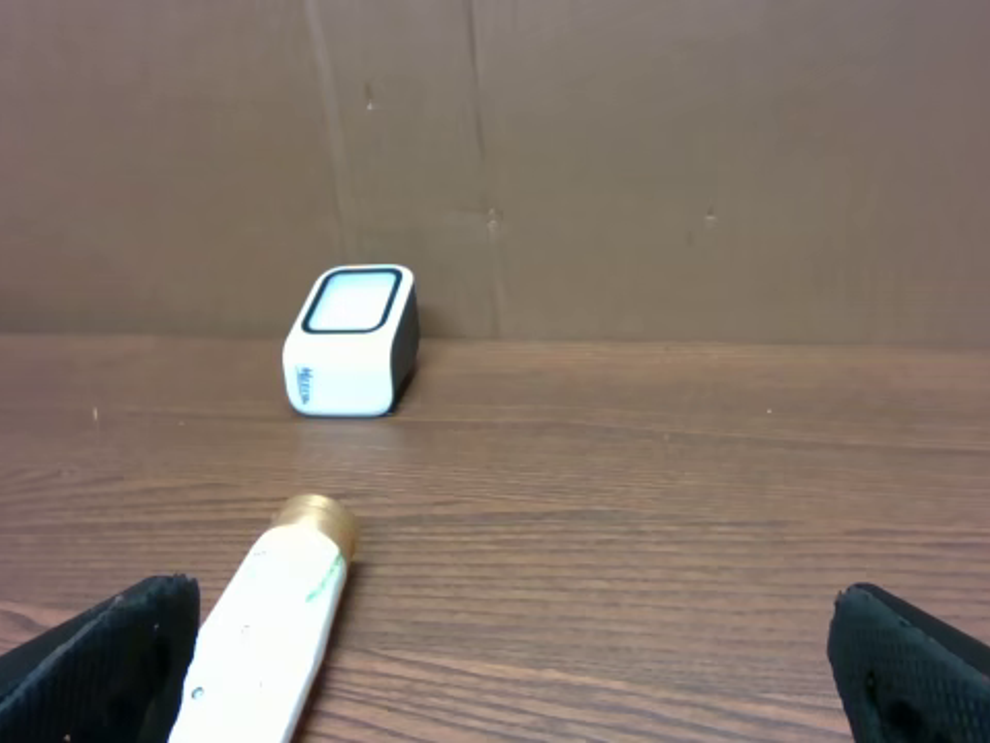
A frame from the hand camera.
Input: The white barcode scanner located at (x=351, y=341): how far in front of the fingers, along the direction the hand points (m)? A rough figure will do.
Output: About 0.41 meters.
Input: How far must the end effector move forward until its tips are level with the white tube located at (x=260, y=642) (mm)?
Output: 141 millimeters.
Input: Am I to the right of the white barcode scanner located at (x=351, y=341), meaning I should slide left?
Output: Yes.
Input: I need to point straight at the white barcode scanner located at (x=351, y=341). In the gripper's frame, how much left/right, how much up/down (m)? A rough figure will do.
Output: Move the gripper 0.13 meters left and 0.13 meters down.
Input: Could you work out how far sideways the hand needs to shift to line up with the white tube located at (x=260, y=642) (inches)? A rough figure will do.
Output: It's 4 inches left.
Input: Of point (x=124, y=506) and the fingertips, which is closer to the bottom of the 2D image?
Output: The fingertips are closer to the bottom edge than point (x=124, y=506).
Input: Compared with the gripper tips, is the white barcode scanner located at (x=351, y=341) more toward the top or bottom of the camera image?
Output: The white barcode scanner located at (x=351, y=341) is nearer the top of the camera image than the gripper tips.
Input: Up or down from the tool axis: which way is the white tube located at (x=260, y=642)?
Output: For pointing at the white tube located at (x=260, y=642), the required vertical shift in the gripper's own frame is down.
